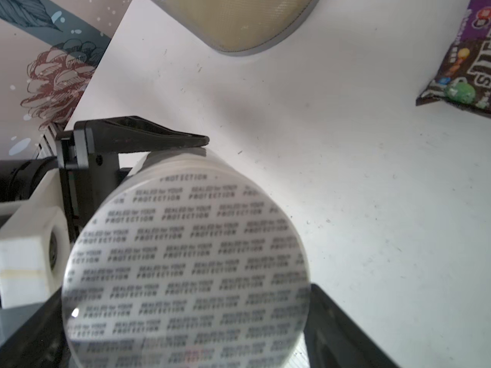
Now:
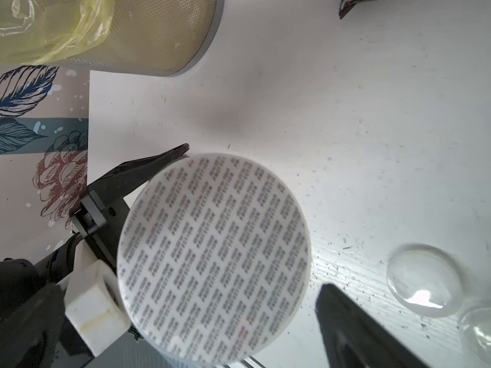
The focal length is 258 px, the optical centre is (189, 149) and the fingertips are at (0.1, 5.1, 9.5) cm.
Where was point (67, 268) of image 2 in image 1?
[28, 188]
